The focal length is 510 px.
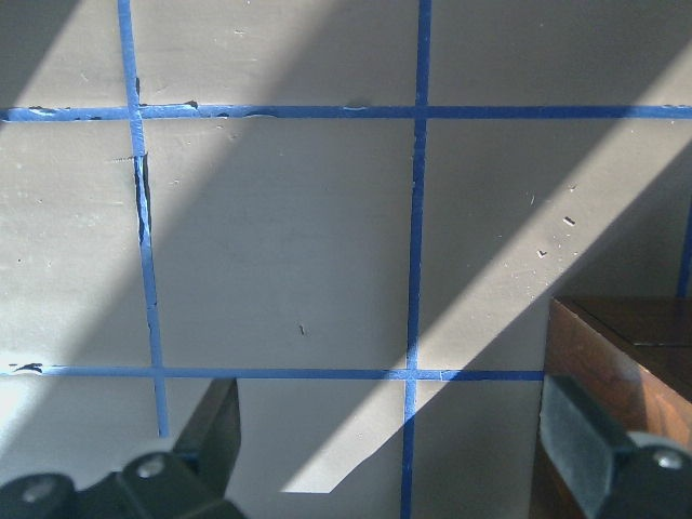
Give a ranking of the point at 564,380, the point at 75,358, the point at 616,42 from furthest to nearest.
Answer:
the point at 75,358 → the point at 616,42 → the point at 564,380

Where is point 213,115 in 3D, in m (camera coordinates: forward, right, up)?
(0.422, -0.118, 0.119)

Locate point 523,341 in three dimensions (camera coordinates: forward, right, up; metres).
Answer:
(0.465, 0.156, -0.077)

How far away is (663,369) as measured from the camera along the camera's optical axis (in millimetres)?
311

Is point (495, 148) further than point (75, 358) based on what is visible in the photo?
No

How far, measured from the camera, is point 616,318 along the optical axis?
1.307ft

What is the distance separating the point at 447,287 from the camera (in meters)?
0.454

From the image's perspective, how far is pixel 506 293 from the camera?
455 mm

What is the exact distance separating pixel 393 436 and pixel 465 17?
1.244 feet

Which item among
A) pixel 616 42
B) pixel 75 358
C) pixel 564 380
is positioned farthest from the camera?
pixel 75 358

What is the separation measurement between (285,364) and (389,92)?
0.859 feet

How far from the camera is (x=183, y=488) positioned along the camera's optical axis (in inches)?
3.55

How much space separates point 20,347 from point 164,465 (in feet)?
1.562

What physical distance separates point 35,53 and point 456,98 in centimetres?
34.9

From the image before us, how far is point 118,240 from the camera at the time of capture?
0.451 meters

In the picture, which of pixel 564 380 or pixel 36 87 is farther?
pixel 36 87

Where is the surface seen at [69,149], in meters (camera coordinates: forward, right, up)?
(0.431, -0.244, 0.093)

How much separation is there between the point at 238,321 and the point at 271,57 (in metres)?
0.232

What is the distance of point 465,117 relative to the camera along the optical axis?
0.420 metres

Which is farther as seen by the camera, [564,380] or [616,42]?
[616,42]

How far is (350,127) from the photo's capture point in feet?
1.389

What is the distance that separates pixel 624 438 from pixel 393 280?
0.349 meters

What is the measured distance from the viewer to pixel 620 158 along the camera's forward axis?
1.393ft
